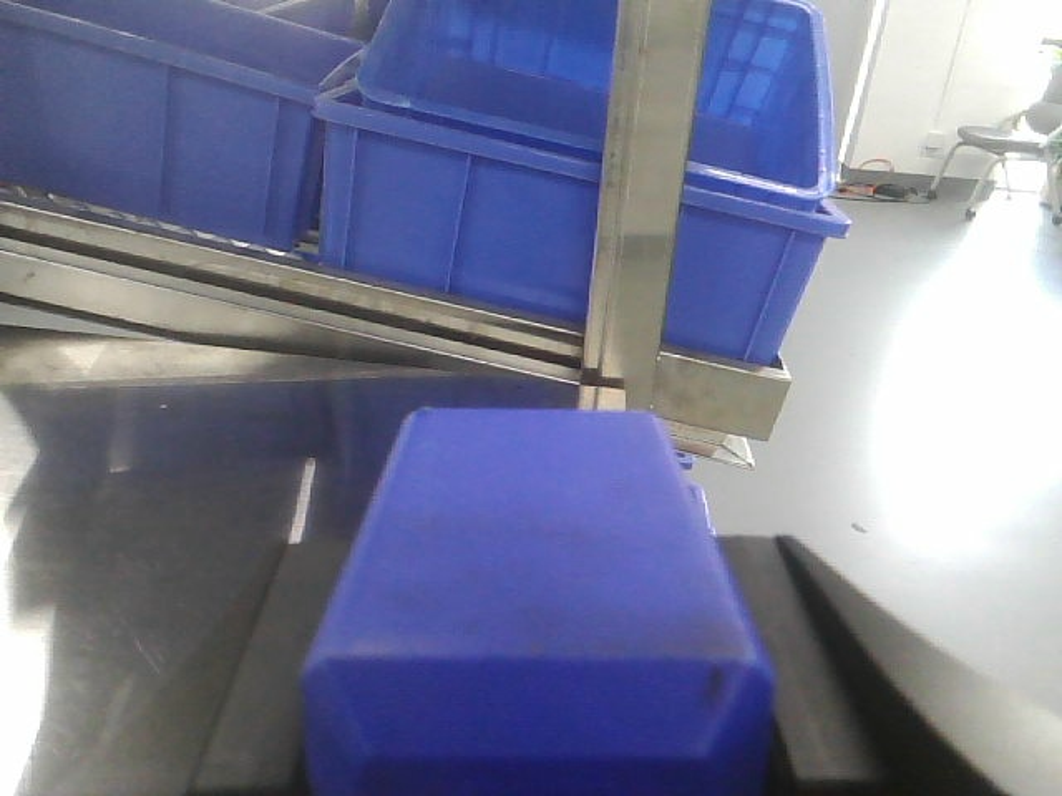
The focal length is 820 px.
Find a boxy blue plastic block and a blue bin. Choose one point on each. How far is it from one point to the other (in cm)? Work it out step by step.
Boxy blue plastic block: at (536, 630), depth: about 7.3 cm
Blue bin: at (163, 111), depth: about 76.1 cm
Offset in the image plane: about 42.9 cm
Depth offset = 76.1 - 7.3 = 68.8 cm
Total distance = sqrt(offset in the image plane^2 + depth offset^2) = sqrt(42.9^2 + 68.8^2) = 81.1 cm
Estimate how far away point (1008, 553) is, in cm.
181.9
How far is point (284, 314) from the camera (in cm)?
73.4
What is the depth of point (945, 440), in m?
2.26
